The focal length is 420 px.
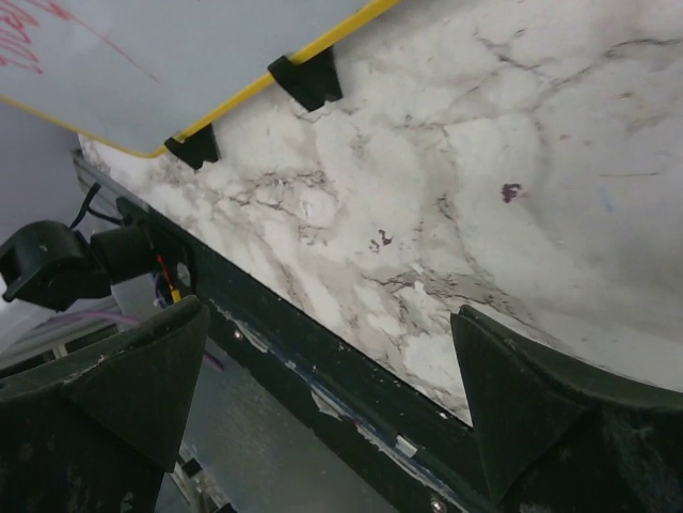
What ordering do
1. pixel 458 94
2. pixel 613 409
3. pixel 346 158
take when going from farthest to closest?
pixel 346 158
pixel 458 94
pixel 613 409

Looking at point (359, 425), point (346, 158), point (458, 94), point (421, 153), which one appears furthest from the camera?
point (359, 425)

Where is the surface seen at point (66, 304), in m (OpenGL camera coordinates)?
(-0.294, -0.047, -0.438)

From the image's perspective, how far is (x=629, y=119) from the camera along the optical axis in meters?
0.14

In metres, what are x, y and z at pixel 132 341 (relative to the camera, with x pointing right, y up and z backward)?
(-0.053, -0.020, -0.104)

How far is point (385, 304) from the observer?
257 mm

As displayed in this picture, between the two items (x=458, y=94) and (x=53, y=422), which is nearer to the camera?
(x=53, y=422)

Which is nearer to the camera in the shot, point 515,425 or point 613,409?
point 613,409

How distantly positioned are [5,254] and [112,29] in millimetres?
317

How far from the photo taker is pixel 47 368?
8.7 centimetres

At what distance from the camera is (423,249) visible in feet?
0.73

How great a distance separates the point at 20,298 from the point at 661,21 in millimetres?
507

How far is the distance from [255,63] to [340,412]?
259 mm

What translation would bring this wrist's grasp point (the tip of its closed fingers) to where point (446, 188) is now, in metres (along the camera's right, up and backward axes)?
(0.054, 0.053, -0.050)

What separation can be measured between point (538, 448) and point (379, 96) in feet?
0.57

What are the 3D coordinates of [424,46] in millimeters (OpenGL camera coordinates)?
(35, 93, -182)

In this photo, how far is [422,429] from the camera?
10.73 inches

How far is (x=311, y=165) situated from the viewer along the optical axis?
0.26 m

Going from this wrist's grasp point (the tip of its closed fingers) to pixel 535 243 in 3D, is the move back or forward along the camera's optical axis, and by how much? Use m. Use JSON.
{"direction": "forward", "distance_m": 0.028}

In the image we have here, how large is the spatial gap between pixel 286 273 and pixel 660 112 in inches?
9.85

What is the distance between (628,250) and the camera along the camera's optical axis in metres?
0.15

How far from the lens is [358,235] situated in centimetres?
25.4

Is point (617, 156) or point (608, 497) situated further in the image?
point (617, 156)

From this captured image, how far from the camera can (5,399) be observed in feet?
0.22

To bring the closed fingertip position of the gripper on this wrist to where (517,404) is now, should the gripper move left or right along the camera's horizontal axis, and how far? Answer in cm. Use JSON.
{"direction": "right", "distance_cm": 4.4}

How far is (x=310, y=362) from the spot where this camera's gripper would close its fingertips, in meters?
0.21

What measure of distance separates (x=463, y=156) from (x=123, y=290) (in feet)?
2.23
